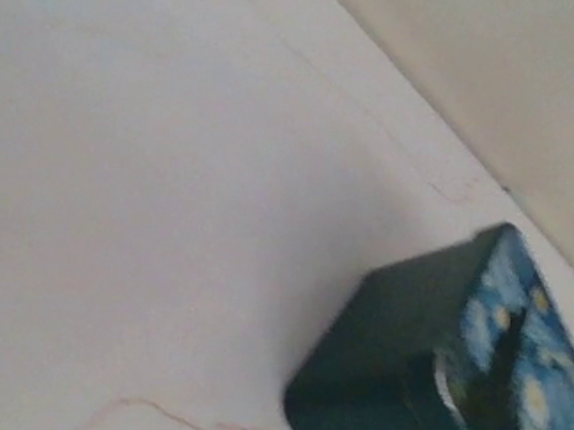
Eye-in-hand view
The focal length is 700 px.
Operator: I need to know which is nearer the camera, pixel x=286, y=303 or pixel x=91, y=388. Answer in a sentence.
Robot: When pixel x=286, y=303 and pixel x=91, y=388 are compared by distance to the camera, the closer is pixel x=91, y=388.
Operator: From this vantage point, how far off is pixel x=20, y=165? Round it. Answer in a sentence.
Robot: The scene depth at pixel x=20, y=165 is 23 cm.
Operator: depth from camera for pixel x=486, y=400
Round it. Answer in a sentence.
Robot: The depth of pixel x=486, y=400 is 27 cm.
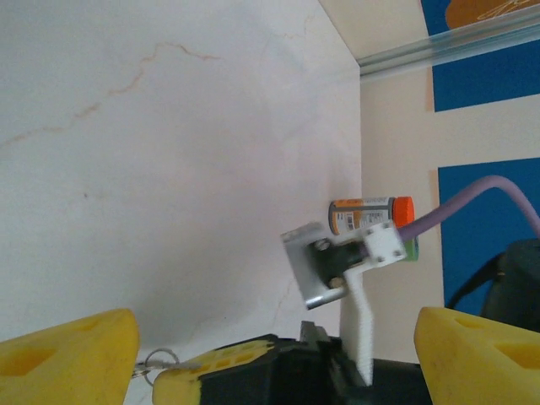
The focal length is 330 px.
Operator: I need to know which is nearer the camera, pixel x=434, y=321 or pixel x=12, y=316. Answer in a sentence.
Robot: When pixel x=434, y=321 and pixel x=12, y=316 are compared by distance to the camera, the closer is pixel x=434, y=321.
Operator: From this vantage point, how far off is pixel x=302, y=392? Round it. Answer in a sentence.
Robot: The scene depth at pixel x=302, y=392 is 15 cm.
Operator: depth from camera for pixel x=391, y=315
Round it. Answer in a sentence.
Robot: The depth of pixel x=391, y=315 is 62 cm.
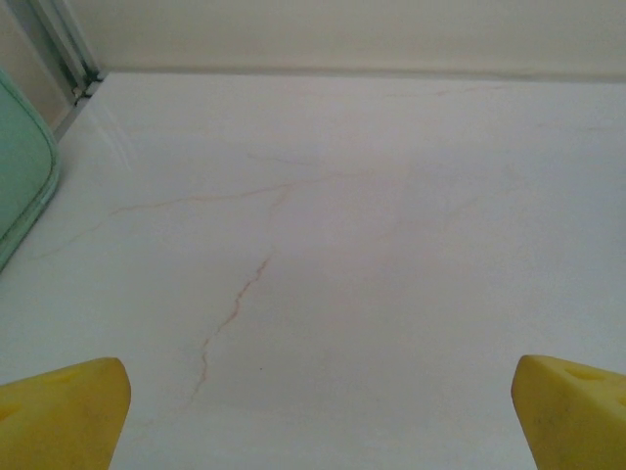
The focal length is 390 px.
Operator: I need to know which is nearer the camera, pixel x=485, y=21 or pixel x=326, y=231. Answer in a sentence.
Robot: When pixel x=485, y=21 and pixel x=326, y=231 are compared by distance to the camera, the closer is pixel x=326, y=231.
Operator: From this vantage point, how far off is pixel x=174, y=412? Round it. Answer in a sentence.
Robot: The scene depth at pixel x=174, y=412 is 20 cm.
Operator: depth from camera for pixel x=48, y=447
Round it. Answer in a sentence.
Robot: The depth of pixel x=48, y=447 is 7 cm.
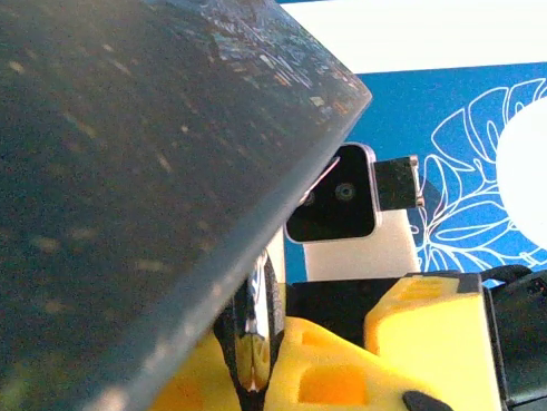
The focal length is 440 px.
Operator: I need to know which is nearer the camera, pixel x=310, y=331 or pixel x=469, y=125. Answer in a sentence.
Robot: When pixel x=310, y=331 and pixel x=469, y=125 are compared by distance to the camera, the closer is pixel x=310, y=331.
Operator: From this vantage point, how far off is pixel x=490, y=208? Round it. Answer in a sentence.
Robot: The scene depth at pixel x=490, y=208 is 67 cm.
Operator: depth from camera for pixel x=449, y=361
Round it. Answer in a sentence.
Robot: The depth of pixel x=449, y=361 is 11 cm.
